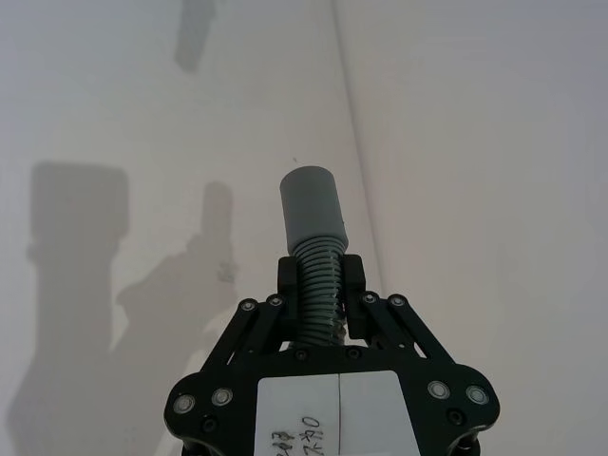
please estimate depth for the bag I can't see the bag here.
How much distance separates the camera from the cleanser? I can't spot any cleanser.
